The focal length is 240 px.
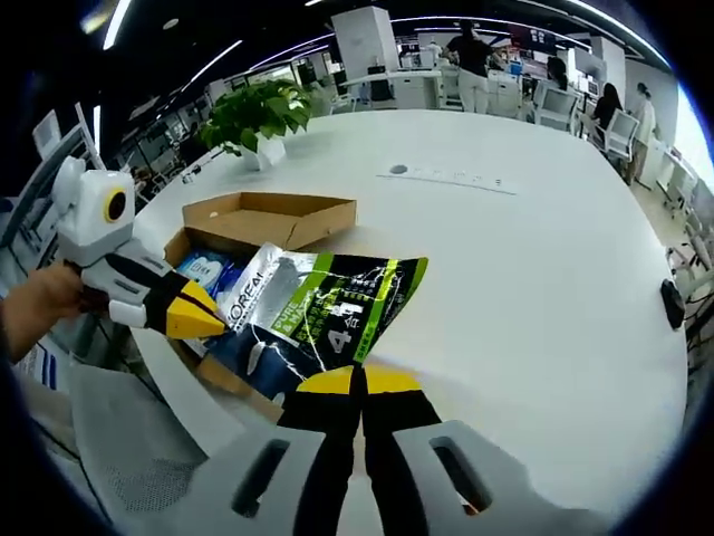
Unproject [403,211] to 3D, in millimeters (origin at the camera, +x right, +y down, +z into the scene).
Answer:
(74, -87, 378)

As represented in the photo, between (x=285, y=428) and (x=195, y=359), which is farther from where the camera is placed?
(x=195, y=359)

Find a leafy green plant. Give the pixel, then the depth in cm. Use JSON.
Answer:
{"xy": [259, 113], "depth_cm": 51.9}

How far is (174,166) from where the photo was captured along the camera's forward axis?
3.898 metres

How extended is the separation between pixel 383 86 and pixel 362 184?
4790 mm

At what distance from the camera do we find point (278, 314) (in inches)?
6.34

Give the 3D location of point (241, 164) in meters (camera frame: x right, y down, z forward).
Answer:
(-0.468, -0.398, 0.800)

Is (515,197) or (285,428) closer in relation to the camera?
(285,428)

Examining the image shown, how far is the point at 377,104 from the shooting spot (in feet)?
12.370

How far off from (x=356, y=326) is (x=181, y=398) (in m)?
0.311

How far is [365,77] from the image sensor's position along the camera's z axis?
9.493 feet

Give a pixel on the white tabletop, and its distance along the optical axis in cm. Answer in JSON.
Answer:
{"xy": [536, 267], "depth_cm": 25.3}

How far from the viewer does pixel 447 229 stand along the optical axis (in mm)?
331

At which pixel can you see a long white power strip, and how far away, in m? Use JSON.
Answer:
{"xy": [453, 175], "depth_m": 0.424}

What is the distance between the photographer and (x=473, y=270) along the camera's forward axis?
0.903 feet

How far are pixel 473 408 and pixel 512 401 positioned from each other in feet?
0.140

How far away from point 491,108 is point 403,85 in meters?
1.133

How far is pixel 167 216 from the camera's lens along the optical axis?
71.4cm

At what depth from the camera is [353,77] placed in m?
4.106

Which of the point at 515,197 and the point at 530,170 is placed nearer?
the point at 515,197
